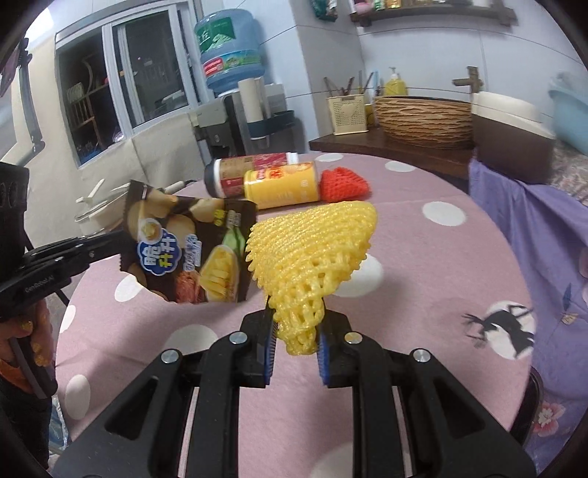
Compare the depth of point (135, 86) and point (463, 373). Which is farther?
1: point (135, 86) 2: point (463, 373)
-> 1
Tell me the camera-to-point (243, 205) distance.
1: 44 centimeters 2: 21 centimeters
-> 2
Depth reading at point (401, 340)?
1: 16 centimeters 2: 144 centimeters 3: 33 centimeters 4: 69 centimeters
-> 1
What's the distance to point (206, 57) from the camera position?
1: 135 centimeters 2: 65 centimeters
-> 2
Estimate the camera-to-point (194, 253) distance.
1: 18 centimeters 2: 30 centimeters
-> 1
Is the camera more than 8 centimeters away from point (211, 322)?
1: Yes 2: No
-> 1
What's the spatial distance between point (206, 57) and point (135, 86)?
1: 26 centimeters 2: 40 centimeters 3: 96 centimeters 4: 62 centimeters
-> 2
